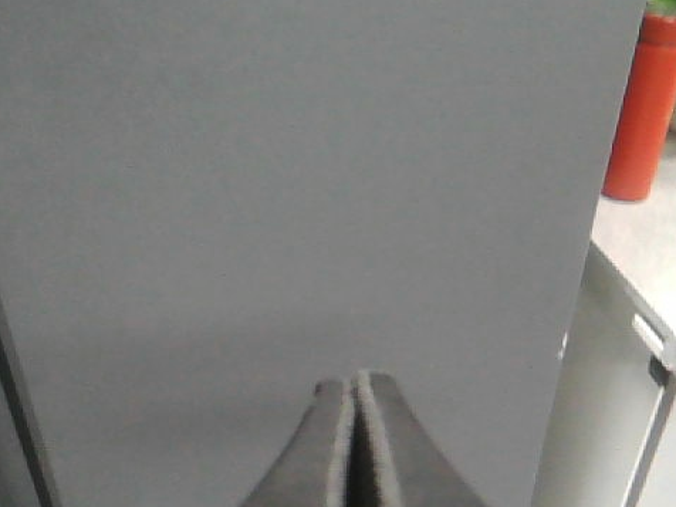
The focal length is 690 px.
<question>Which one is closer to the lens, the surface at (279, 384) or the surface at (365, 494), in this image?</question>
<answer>The surface at (365, 494)</answer>
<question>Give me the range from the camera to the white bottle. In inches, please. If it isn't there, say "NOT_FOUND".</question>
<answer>NOT_FOUND</answer>
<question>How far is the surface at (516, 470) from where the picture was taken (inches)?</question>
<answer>28 inches</answer>
